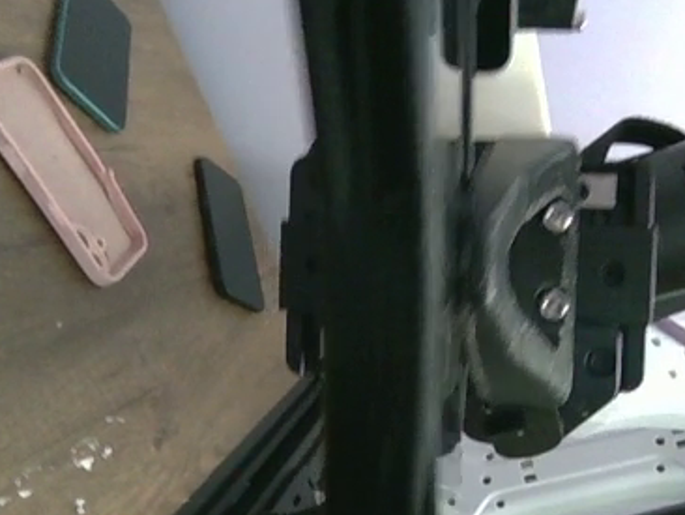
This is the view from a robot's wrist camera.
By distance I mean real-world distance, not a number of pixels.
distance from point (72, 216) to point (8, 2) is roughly 6.4 inches
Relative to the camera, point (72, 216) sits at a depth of 20.3 inches.
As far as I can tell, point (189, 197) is 26.7 inches from the camera.
